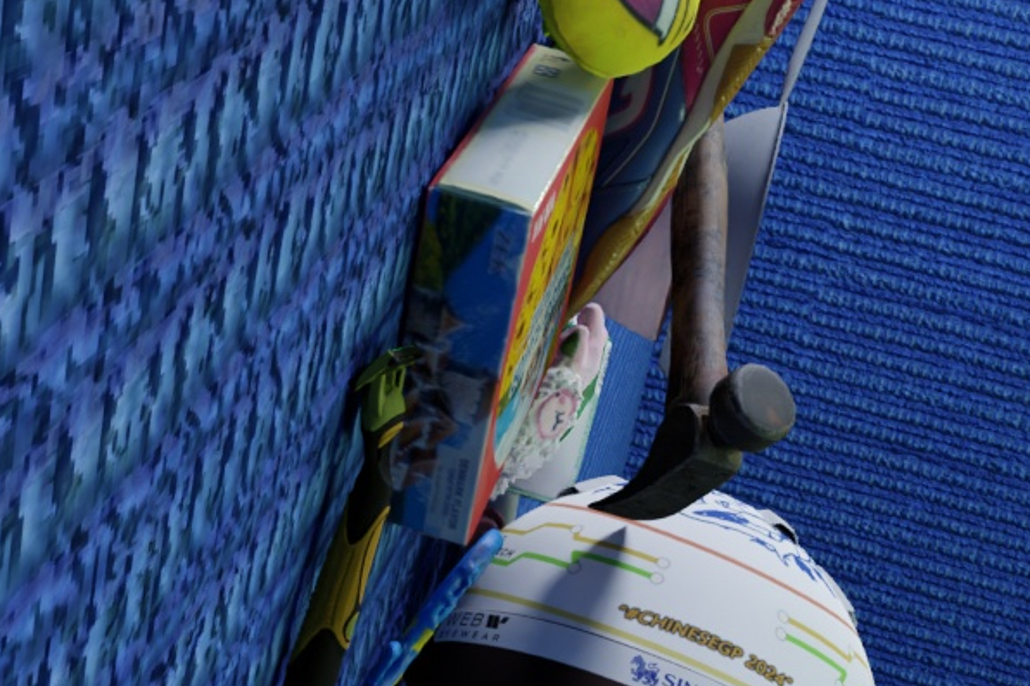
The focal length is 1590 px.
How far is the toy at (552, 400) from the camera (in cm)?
78.8
